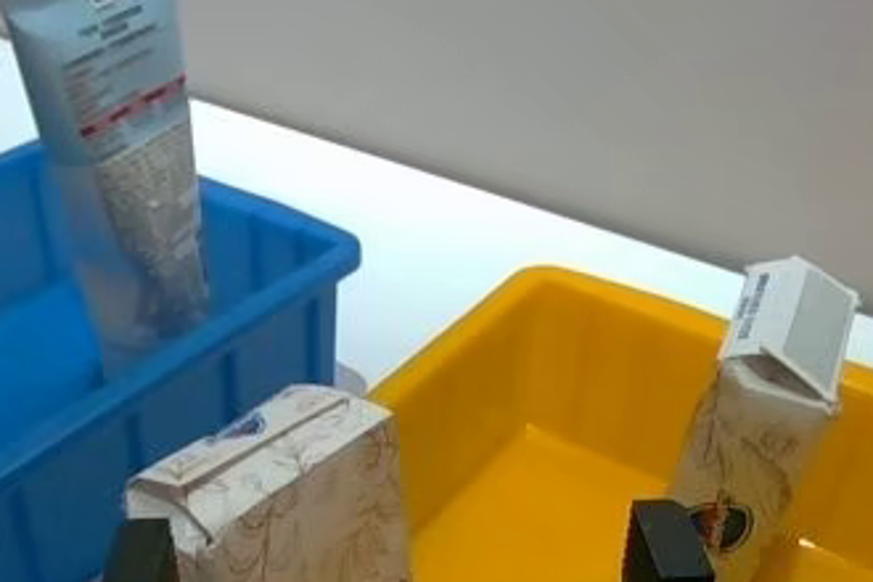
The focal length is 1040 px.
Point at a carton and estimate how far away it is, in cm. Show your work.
Position in the image: (765, 414)
Edge pixels: (700, 406), (812, 447)
Size in pixels = √((812 - 700)² + (447 - 406)²) = 119 px
Real size ≈ 3.0 cm
Distance from the camera = focal length · real size / size in pixels = 1040 · 3.0 / 119 = 26.2 cm
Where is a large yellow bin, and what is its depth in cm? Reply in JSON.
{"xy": [548, 408], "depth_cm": 39.5}
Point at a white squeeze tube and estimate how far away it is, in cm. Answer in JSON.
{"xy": [88, 17], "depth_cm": 29.5}
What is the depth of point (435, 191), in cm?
55.0
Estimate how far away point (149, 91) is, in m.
0.325
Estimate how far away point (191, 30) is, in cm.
62.0
